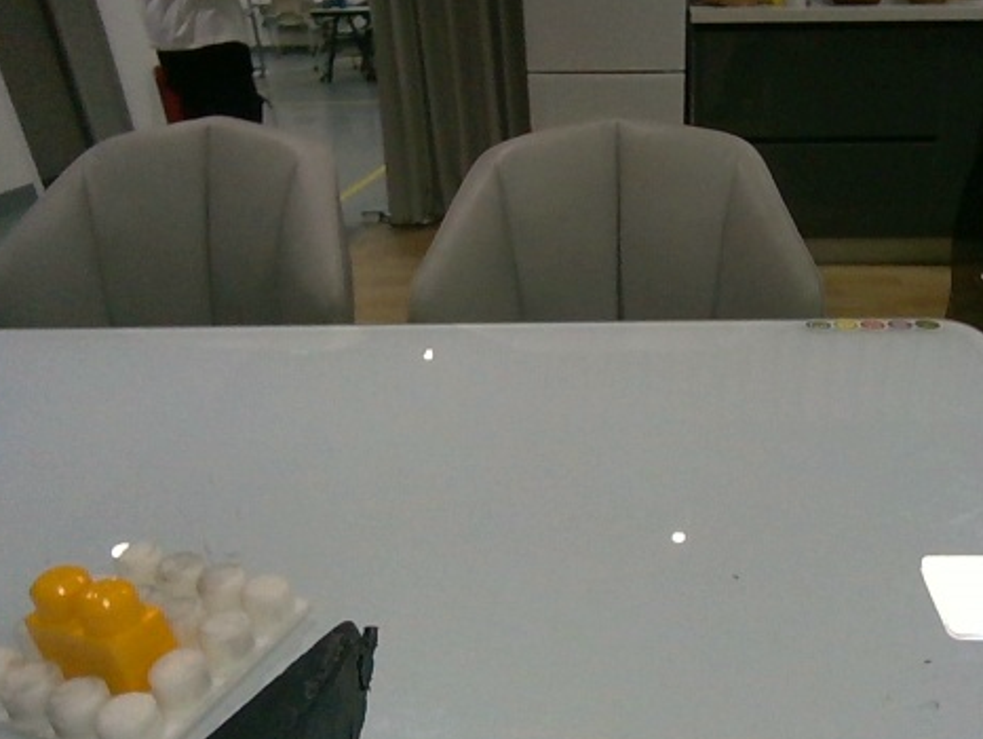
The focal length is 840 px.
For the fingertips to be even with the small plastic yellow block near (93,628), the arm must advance 228 mm.
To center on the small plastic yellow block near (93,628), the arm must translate left.
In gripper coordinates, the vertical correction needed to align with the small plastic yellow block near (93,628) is 211 mm down.
